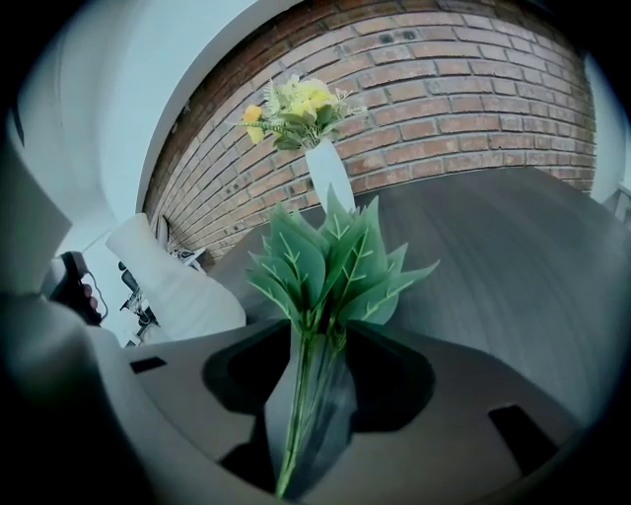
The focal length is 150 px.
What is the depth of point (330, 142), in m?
0.253
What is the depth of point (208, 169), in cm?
57.5
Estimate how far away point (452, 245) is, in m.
0.170
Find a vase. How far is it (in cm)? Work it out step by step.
Location: (330, 178)
Opposite edges: (312, 183), (346, 172)
Size in the image = √((346 - 312)² + (183 - 172)²) = 36 px
Real size ≈ 7.5 cm
Depth = focal length · real size / size in the image = 150 · 7.5 / 36 = 31.2 cm
